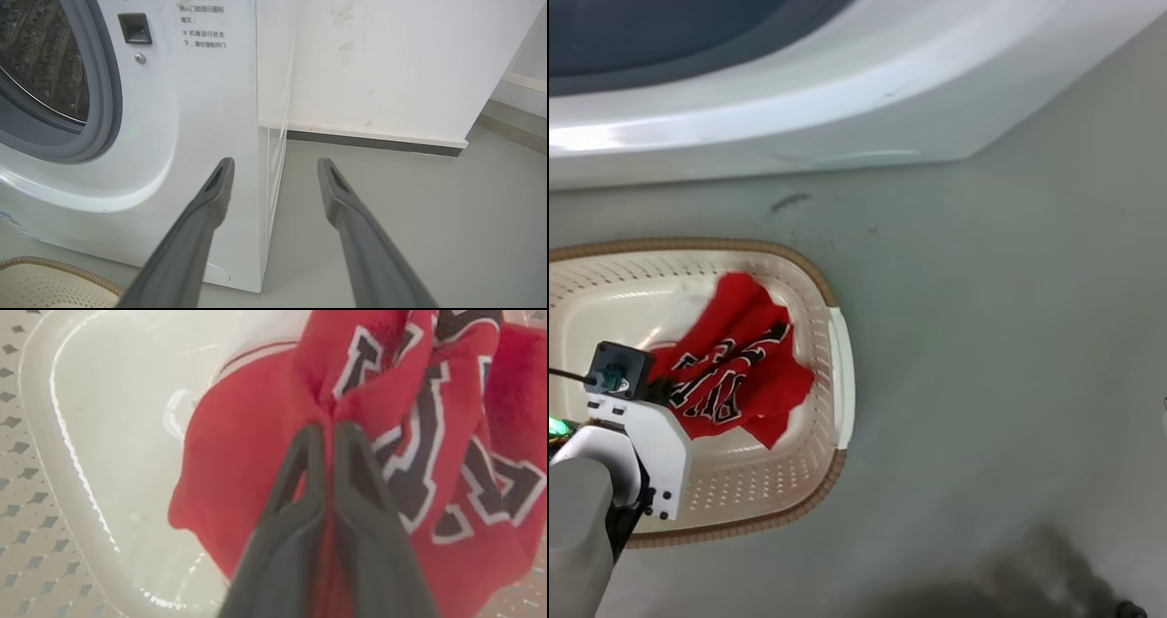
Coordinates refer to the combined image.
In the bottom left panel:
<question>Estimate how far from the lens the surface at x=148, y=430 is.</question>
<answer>Depth: 26.7 cm.</answer>
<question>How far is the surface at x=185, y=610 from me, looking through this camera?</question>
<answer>Looks like 27.8 cm.</answer>
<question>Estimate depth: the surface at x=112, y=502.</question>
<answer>Estimated at 27.2 cm.</answer>
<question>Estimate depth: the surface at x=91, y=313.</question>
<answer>It's about 25.0 cm away.</answer>
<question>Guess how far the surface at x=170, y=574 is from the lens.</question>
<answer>28.1 cm or so.</answer>
